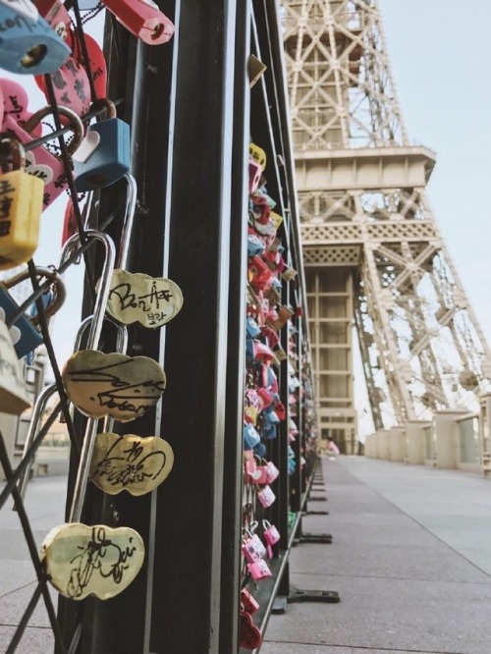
### To grasp the padlock shackle at pixel [103, 278], what opening width is needed? (in centimeters)
~3 centimetres

### Jaw opening for the love lock at pixel [103, 152]? (in centimeters)
~3 centimetres

### Length of the padlock shackle at pixel [103, 278] (longest side)? (in centimeters)
~6 centimetres

### Please tell me how long the love lock at pixel [103, 152] is. (in centimeters)
~5 centimetres

